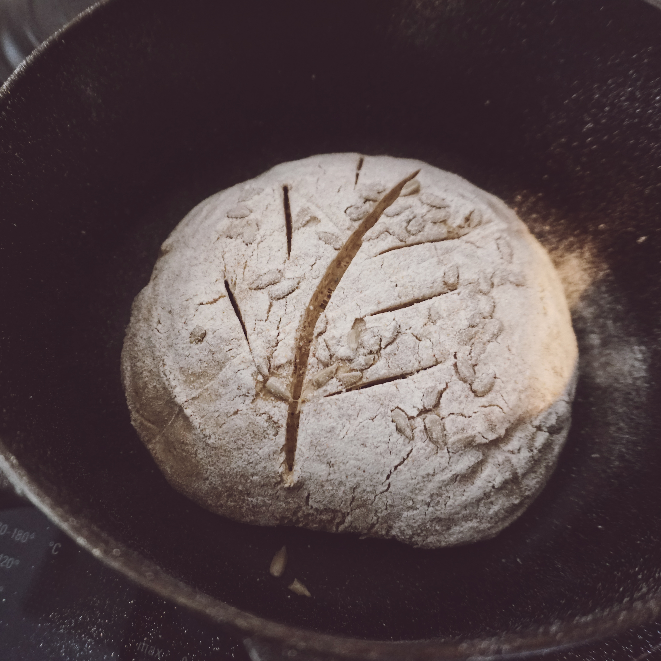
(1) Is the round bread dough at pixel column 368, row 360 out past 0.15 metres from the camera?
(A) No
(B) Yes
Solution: (B)
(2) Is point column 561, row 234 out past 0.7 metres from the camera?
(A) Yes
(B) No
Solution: (B)
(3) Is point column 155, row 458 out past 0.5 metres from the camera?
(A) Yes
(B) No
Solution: (B)
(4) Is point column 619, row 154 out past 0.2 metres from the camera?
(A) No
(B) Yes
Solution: (B)
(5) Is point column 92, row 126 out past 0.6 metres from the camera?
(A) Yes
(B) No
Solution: (B)
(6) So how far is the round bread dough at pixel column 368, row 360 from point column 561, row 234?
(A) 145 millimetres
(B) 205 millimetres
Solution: (A)
